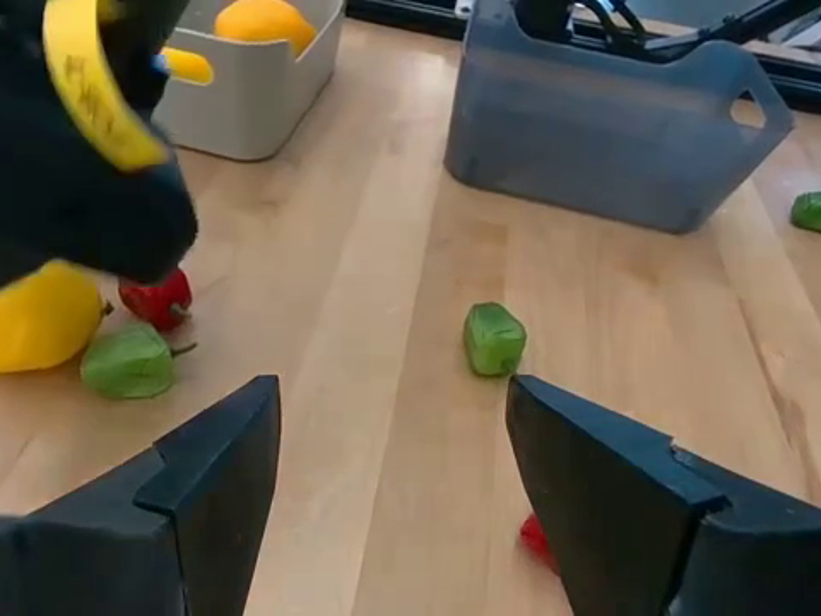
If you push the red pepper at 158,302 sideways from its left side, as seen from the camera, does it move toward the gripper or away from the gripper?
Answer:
Toward the gripper.
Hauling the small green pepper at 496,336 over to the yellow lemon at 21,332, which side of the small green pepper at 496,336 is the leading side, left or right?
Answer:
Left.
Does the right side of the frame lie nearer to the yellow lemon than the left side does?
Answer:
No.
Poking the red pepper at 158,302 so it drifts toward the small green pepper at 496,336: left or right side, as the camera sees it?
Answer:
Left.
